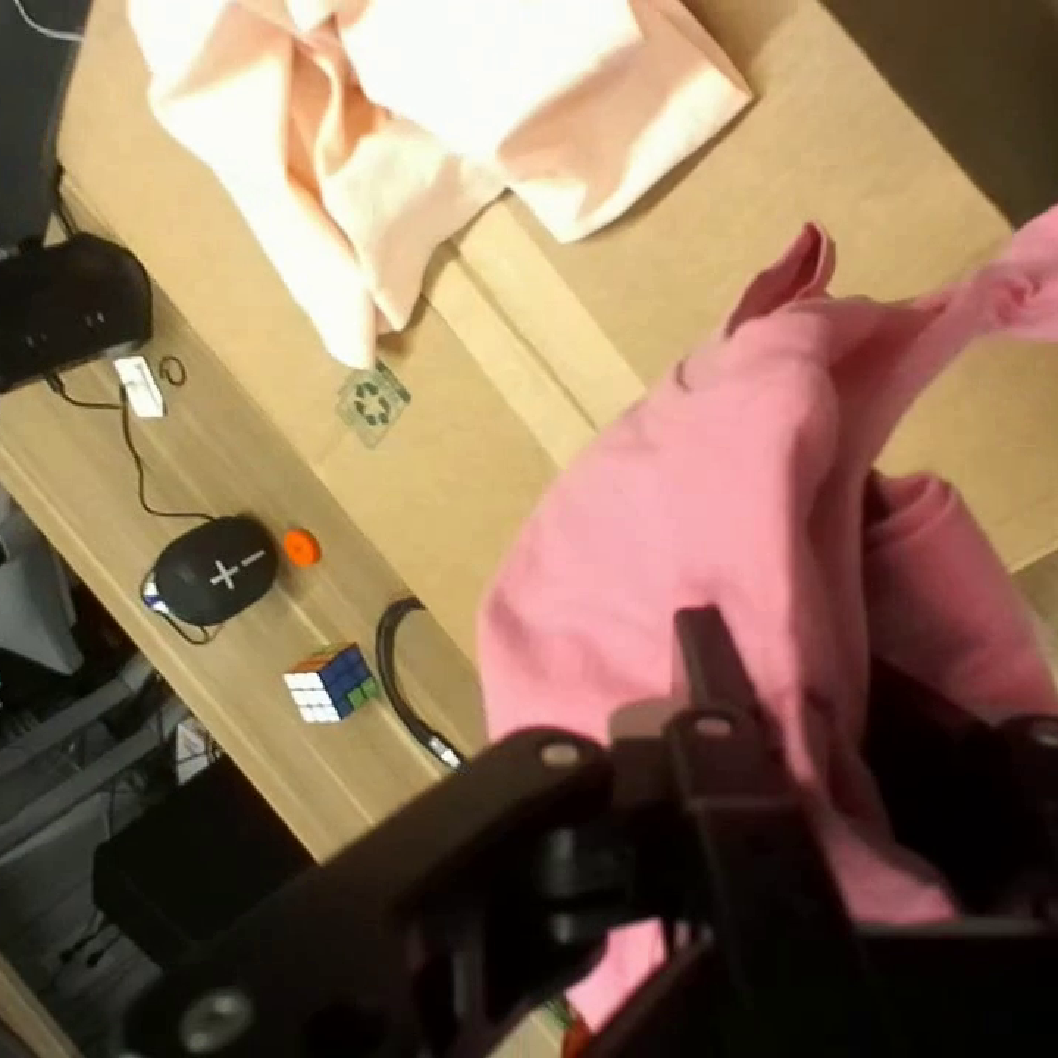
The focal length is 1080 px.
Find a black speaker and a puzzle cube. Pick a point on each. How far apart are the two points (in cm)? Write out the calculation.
Black speaker: at (215, 569), depth ≈ 105.1 cm
Puzzle cube: at (331, 684), depth ≈ 108.3 cm
Difference in the image plane ≈ 15.7 cm
Depth difference = 108.3 - 105.1 = 3.2 cm
Total distance = sqrt(difference in the image plane^2 + depth difference^2) = sqrt(15.7^2 + 3.2^2) = 16.0 cm
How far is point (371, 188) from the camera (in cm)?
42.1
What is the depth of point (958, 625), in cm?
14.9
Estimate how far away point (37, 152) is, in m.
2.310
